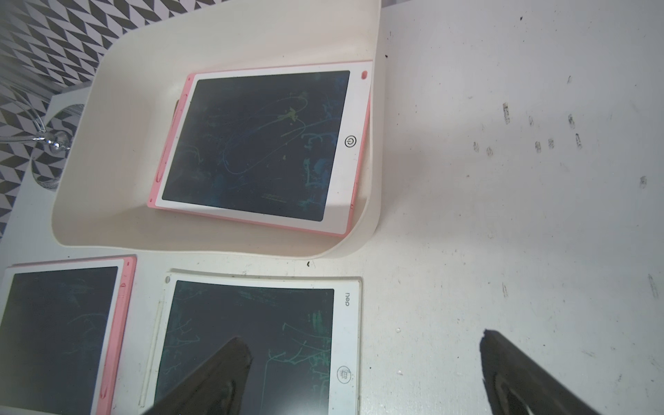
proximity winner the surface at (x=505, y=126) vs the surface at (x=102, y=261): The surface at (x=505, y=126)
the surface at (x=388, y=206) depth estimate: 0.239 m
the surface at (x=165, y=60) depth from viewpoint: 0.317 m
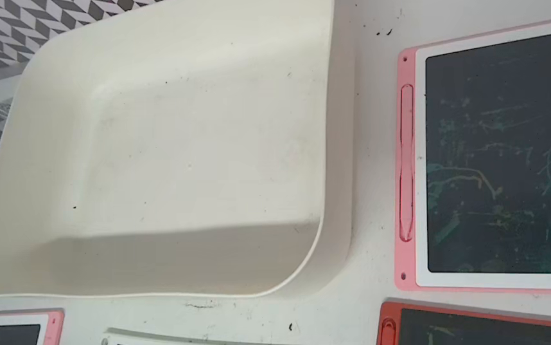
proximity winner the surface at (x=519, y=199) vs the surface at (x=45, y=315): The surface at (x=519, y=199)
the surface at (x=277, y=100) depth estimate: 0.405 m
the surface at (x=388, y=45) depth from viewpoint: 0.378 m
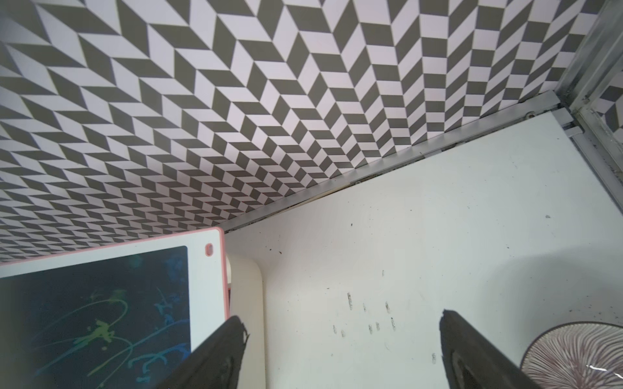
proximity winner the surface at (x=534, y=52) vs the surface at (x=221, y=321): The surface at (x=221, y=321)
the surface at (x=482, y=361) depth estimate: 0.062 m
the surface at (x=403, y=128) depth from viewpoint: 0.313 m
